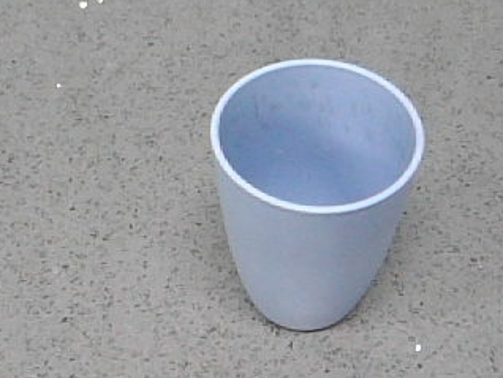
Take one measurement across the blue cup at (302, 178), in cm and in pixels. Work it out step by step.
Real size ~ 11.1 cm
Endpoints: (258, 307), (342, 63)
Apparent size = sqrt((342 - 258)**2 + (307 - 63)**2) = 258 px
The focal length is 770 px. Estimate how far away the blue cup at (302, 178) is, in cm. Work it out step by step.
Distance = focal length * real size / apparent size = 770 * 11.1 / 258 = 33.1 cm
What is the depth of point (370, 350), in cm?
34.7
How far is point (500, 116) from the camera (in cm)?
43.8
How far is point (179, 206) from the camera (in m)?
0.395
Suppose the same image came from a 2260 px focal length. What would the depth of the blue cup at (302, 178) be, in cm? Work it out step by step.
Distance = focal length * real size / apparent size = 2260 * 11.1 / 258 = 97.2 cm
